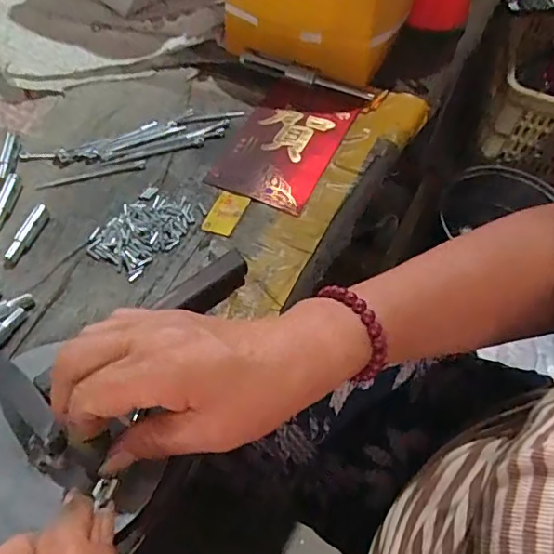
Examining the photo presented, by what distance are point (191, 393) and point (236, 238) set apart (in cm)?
17.8

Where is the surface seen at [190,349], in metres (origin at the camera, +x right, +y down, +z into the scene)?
(-0.043, 0.036, 0.266)

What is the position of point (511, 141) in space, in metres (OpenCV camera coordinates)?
(0.541, -0.312, 1.251)

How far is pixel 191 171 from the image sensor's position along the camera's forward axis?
1.500 feet

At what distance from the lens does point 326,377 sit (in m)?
0.287

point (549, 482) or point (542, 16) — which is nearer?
point (549, 482)

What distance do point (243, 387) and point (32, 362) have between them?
0.157m

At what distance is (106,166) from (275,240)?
0.533 ft

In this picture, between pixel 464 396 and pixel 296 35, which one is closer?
pixel 464 396

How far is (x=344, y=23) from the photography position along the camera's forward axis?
0.486 meters

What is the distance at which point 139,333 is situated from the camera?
27.9 cm

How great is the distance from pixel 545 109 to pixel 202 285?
1.075 m

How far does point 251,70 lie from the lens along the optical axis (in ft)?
1.781

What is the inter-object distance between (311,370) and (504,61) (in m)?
1.364

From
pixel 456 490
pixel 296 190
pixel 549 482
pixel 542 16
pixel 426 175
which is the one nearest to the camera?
pixel 549 482

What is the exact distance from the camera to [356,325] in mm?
300

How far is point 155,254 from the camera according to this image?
0.407 metres

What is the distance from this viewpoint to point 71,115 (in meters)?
0.502

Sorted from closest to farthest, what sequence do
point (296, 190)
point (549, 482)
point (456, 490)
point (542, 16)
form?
point (549, 482), point (456, 490), point (296, 190), point (542, 16)

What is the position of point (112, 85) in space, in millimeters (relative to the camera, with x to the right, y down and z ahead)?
(-158, -185, 525)

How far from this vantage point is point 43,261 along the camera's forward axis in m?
0.400

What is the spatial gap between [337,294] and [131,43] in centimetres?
40.1
